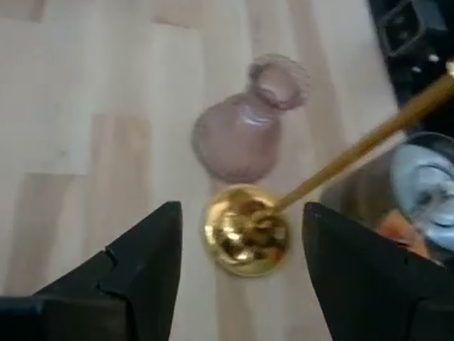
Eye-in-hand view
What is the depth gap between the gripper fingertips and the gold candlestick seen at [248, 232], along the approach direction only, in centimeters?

Around 16 cm forward.

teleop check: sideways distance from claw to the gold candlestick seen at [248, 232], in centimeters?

Just about 2 cm right.

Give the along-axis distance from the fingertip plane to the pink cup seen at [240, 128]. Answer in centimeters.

It's 16 cm.

